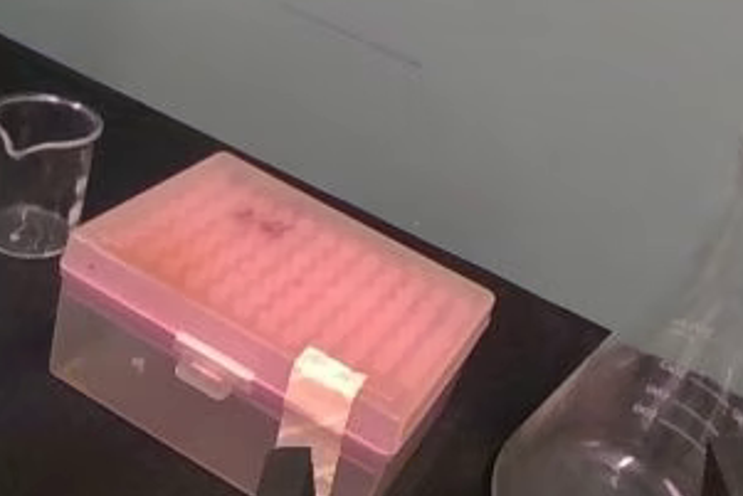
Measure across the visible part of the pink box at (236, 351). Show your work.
True size ~ 9.3 cm
Edges: (178, 448), (325, 205)
Size in the image = sqrt((325 - 178)**2 + (448 - 205)**2) = 284 px
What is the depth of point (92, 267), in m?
0.283
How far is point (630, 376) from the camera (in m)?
0.280
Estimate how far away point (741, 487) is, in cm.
16.2
